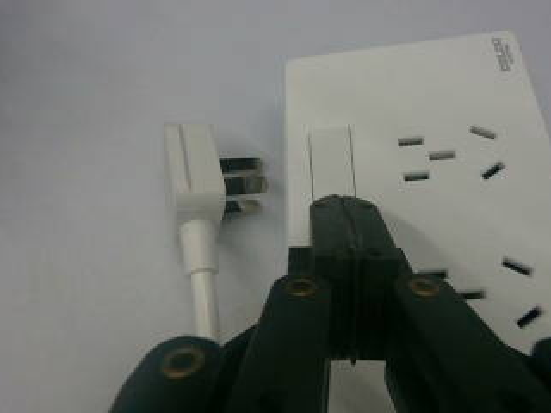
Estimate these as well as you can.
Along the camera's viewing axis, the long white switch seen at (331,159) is 12 centimeters out.
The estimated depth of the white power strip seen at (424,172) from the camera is 11 centimeters.
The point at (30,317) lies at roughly 16 centimeters from the camera.
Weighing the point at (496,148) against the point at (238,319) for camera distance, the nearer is the point at (496,148).
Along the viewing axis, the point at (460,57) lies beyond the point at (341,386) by 4 centimeters.
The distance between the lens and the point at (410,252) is 11 centimeters.
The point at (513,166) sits 11 centimeters from the camera.
